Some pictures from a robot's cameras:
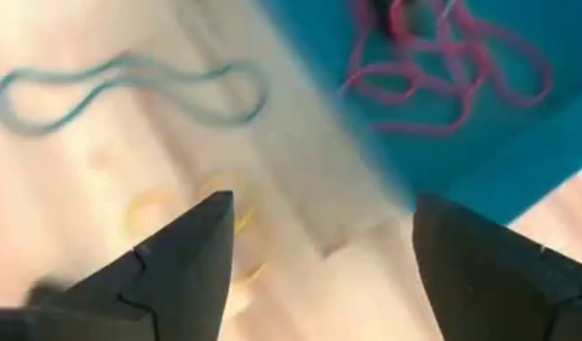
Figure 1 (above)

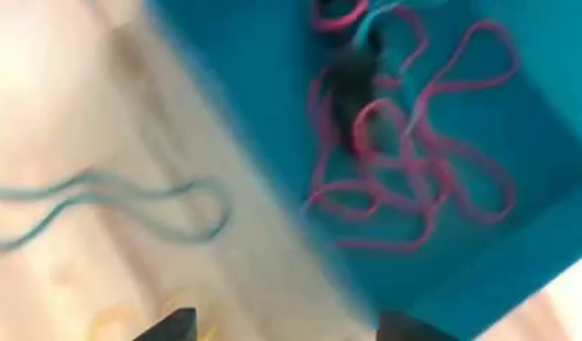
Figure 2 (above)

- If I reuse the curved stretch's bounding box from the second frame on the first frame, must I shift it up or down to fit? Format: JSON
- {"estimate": "up"}
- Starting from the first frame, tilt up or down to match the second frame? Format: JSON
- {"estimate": "up"}
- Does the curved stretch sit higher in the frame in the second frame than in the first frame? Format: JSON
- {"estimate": "no"}
